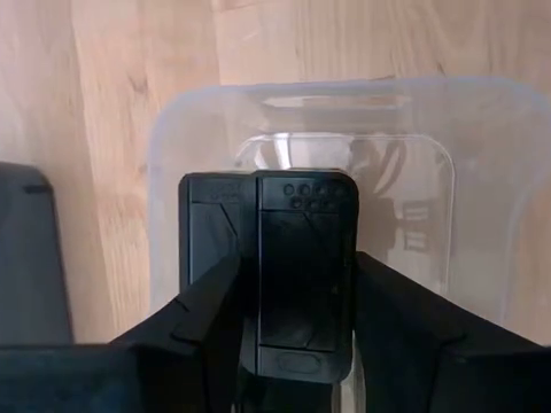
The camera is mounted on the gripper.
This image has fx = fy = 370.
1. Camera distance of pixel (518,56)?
Estimated at 18.6 cm.
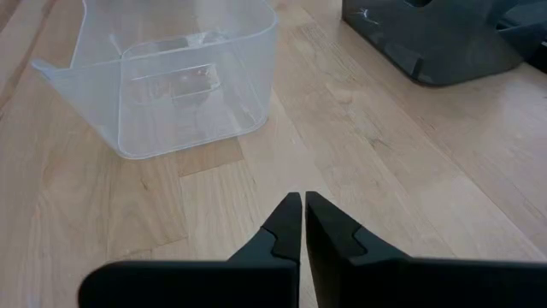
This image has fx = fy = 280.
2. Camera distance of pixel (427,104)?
Estimated at 23.8 cm.
